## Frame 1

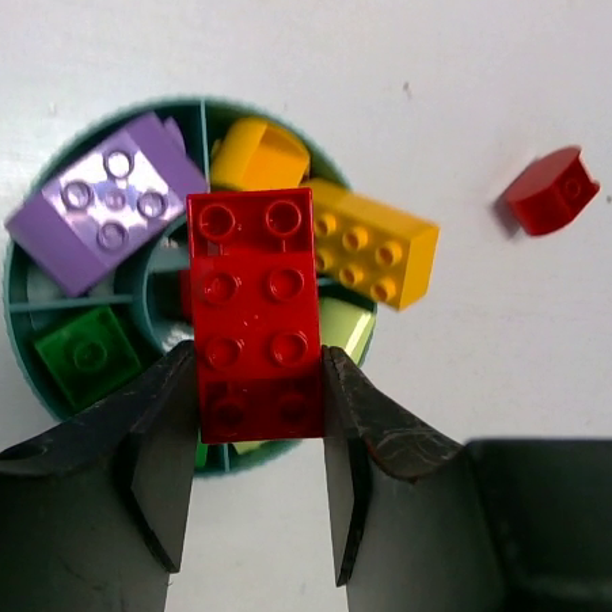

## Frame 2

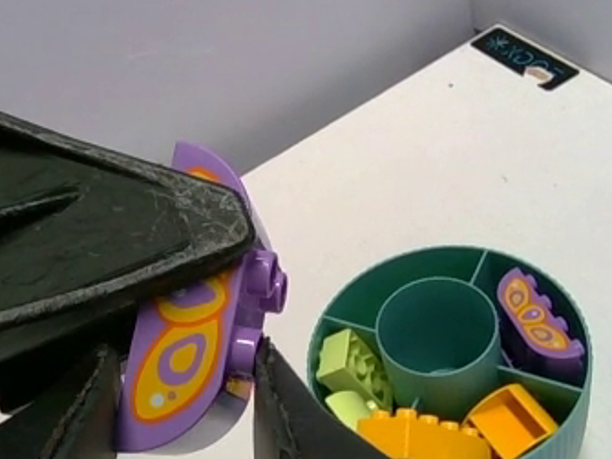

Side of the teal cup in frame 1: left.
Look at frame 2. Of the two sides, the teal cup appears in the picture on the right.
